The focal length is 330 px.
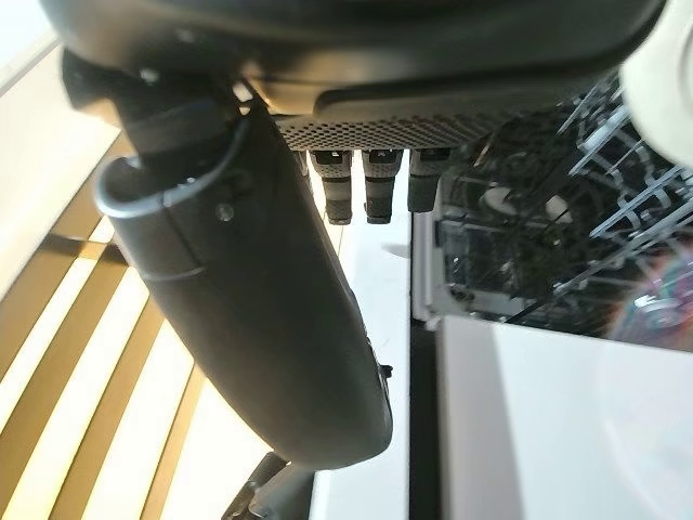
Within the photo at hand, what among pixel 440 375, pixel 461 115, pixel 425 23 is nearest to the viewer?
pixel 425 23

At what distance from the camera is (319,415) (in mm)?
72

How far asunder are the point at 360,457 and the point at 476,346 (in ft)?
0.506

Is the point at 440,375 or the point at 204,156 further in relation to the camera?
the point at 440,375

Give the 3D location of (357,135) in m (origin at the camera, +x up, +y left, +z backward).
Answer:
(0.032, -0.003, -0.079)

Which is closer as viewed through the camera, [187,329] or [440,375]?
[187,329]

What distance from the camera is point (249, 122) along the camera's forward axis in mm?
50

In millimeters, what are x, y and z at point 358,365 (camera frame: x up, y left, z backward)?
(-22, -3, -74)

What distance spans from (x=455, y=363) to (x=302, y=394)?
156mm

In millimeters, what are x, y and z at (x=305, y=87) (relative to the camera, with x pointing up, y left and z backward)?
(28, 6, -51)

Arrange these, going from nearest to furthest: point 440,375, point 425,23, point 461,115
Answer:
point 425,23 → point 461,115 → point 440,375

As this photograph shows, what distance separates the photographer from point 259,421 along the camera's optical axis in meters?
0.071

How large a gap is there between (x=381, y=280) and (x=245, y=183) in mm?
171

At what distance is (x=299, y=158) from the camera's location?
0.120 meters

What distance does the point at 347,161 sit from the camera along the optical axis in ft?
0.418

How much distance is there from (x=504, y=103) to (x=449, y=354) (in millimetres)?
170

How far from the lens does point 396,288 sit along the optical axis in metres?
0.214

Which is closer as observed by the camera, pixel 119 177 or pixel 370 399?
pixel 119 177

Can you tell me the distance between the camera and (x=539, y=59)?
1.84 inches

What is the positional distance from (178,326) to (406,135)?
0.204ft

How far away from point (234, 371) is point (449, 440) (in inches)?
5.92

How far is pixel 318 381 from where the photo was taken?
2.67 inches

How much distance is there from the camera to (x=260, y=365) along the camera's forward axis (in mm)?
62
